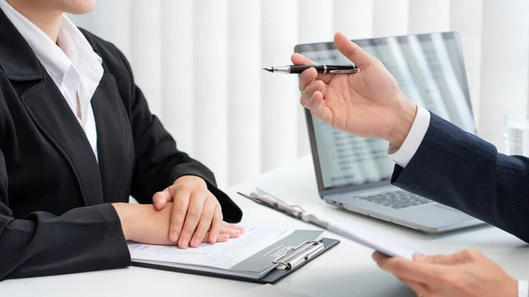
> Estimate the camera's range to the black fountain pen. Use feet. Format: JSON
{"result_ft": 4.8}
> Of the white shirt cuff @ (413, 139) and the laptop, which lies nearer to the camera? Format: JSON
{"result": "white shirt cuff"}
> Which is at a greater distance from the camera, the clipboard @ (280, 263) or pixel (341, 165)? Format: JSON
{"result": "pixel (341, 165)"}
> Check: the metal binder clip @ (299, 255) nearer than 8.8 ft to camera? Format: JSON
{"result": true}
> What's the distance from my viewpoint to pixel (76, 227) (feet)? Format: JSON
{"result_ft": 4.5}
> Check if pixel (452, 92) is closer to camera than pixel (497, 198). Format: JSON
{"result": false}
> Q: distance between the black fountain pen @ (317, 69) and the metal binder clip @ (299, 255) (feet)? Format: JSON
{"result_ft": 0.9}
